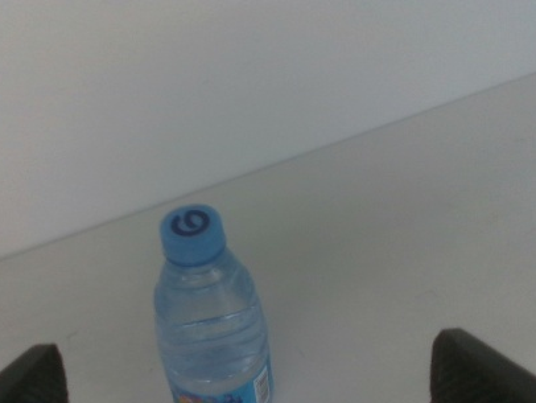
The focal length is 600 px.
Current distance from fingertips to the bottle?

Close to 19.3 centimeters.

